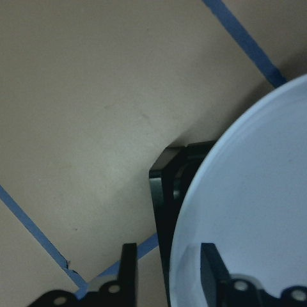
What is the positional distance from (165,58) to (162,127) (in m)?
0.051

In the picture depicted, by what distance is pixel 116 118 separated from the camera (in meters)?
0.235

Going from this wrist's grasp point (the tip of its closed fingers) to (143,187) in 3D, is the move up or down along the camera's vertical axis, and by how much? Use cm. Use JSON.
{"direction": "up", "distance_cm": 3.0}

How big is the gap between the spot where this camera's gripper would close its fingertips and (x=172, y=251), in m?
0.007

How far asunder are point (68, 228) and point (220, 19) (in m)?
0.208

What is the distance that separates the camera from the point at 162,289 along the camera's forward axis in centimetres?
25.7

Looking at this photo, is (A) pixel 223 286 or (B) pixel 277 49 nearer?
(A) pixel 223 286

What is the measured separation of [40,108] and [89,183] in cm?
7.4

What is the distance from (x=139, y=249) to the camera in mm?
252

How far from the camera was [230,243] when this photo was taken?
0.197m

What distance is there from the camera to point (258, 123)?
0.178m

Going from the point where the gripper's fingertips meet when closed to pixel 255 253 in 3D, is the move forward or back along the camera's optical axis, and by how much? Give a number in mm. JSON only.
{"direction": "forward", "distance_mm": 43}

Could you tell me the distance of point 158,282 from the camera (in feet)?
0.840

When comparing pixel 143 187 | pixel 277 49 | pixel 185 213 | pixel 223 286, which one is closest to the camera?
pixel 223 286

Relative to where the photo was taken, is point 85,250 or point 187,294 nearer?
point 187,294

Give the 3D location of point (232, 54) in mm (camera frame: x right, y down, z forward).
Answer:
(57, -70, 213)

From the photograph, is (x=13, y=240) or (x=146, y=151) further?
(x=13, y=240)

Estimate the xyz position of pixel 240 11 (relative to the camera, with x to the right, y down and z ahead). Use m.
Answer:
(0.060, -0.098, 0.207)

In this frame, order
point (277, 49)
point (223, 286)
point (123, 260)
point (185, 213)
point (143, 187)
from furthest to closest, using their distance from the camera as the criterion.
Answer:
point (143, 187) > point (277, 49) > point (185, 213) > point (123, 260) > point (223, 286)

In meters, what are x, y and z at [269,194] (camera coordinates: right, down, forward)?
(0.076, 0.027, 0.197)

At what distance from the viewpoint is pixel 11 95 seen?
9.62 inches

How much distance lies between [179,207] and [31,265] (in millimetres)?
182

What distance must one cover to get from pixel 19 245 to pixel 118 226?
0.323 ft

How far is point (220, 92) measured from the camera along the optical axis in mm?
219

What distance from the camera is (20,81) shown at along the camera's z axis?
0.790 feet

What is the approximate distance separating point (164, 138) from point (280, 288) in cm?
13.5

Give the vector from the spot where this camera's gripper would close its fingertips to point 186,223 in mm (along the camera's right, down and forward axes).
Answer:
(11, -18, 7)
